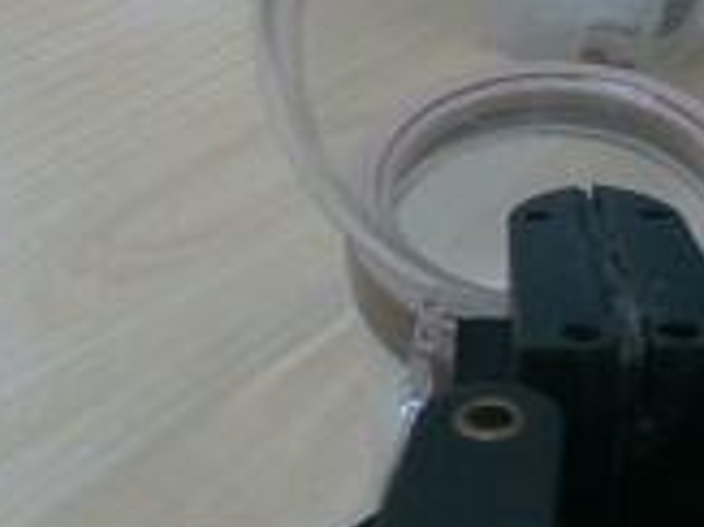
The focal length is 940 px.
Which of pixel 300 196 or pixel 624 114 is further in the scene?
pixel 300 196

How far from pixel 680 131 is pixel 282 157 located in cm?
17.3

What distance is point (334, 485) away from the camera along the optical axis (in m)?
0.239

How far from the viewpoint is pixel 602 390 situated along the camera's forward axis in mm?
79

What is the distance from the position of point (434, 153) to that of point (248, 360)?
106 mm

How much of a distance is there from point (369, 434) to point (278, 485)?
2.6 cm

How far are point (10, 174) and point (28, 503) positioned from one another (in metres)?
0.129

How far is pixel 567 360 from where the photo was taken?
8.0cm

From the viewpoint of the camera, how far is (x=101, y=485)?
248mm

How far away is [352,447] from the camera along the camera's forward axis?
24.6cm

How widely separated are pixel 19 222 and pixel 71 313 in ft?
0.152

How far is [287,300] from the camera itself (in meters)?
0.283

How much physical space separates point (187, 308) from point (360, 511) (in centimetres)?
8.5

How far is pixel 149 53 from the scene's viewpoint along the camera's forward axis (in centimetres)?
38.0

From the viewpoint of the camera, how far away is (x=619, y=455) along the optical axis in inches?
3.16

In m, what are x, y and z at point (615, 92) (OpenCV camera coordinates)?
(0.054, -0.035, 0.186)

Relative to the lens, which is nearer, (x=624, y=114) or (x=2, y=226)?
(x=624, y=114)

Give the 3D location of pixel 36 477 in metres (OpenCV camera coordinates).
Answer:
(-0.076, 0.052, 0.251)

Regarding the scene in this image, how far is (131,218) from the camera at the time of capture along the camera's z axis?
0.315 metres

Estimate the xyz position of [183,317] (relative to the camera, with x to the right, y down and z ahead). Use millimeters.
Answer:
(-47, 15, 283)
